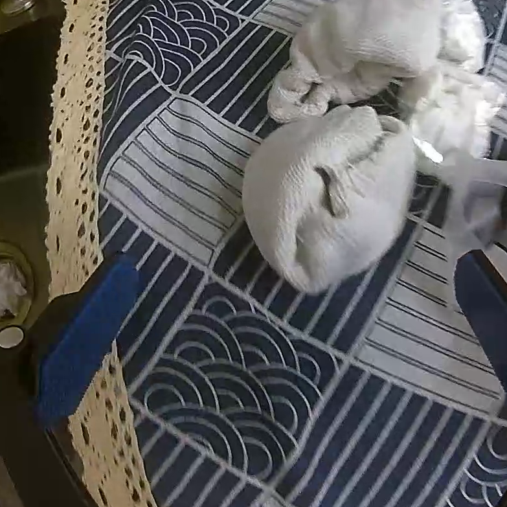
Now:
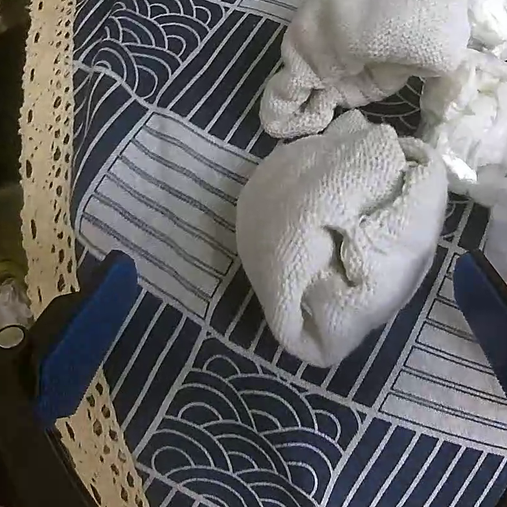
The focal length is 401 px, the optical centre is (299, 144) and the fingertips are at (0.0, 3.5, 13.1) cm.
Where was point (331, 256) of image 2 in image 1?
[321, 193]
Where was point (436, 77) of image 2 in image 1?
[410, 78]
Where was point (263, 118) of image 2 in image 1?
[270, 105]
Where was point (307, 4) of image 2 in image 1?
[311, 19]
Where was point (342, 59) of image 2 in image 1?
[337, 59]
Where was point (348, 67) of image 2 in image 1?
[341, 65]
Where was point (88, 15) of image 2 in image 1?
[121, 13]
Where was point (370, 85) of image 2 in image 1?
[358, 84]
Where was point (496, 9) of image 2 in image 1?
[467, 31]
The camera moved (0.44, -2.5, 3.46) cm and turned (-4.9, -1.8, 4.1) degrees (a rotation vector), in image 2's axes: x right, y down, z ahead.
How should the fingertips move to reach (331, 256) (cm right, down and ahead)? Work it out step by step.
Same point in image 1: (321, 193)
Lens distortion: small
Corrected for the turn = (321, 193) rotated by (4.9, 1.8, -4.1) degrees = (336, 156)
Shift in y = 156 - 256 = -100 px
Pixels from centre = 156 - 144 = 12 px
Depth = (focal length * move down - pixels from centre * move ahead) / shift = (401 * (-2.5) - 12 * 3.46) / (-100) = (-1002.5 - 41.52) / (-100) = -1044.02 / (-100) = 10.4 cm
Right of the camera = (x - centre x) * depth / focal length = (331 - 299) * 10.4 / 401 = 0.8 cm
Down from the camera = (y - centre y) * depth / focal length = (256 - 144) * 10.4 / 401 = 2.9 cm
Offset = (right, down, depth) - fingertips = (0.8, 2.9, 10.4) - (0.0, 3.5, 13.1) = (0.8, -0.6, -2.7) cm
Between the fingers? maybe
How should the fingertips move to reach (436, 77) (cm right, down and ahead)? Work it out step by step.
Same point in image 1: (410, 78)
Lens distortion: small
Corrected for the turn = (410, 78) rotated by (4.9, 1.8, -4.1) degrees = (420, 33)
Shift in y = 33 - 77 = -44 px
Pixels from centre = 33 - 144 = -111 px
Depth = (focal length * move down - pixels from centre * move ahead) / shift = (401 * (-2.5) - (-111) * 3.46) / (-44) = (-1002.5 - (-384.06)) / (-44) = -618.44 / (-44) = 14.1 cm
Right of the camera ~ 5.0 cm
Down from the camera ~ -2.5 cm
Offset = (right, down, depth) - fingertips = (5.0, -2.5, 14.1) - (0.0, 3.5, 13.1) = (5.0, -6.0, 1.0) cm
Between the fingers? no
